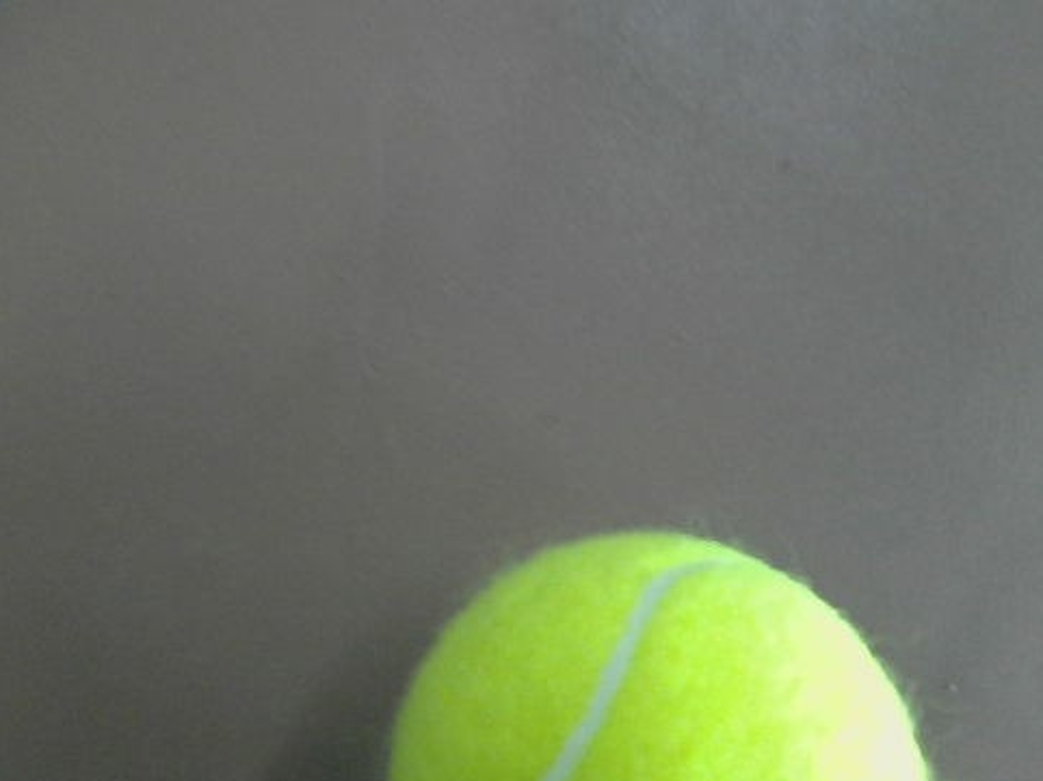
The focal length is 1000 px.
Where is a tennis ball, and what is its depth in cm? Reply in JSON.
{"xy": [637, 671], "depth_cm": 14.2}
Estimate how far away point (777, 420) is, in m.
0.226
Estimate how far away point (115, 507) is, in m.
0.213
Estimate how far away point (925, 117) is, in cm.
23.3
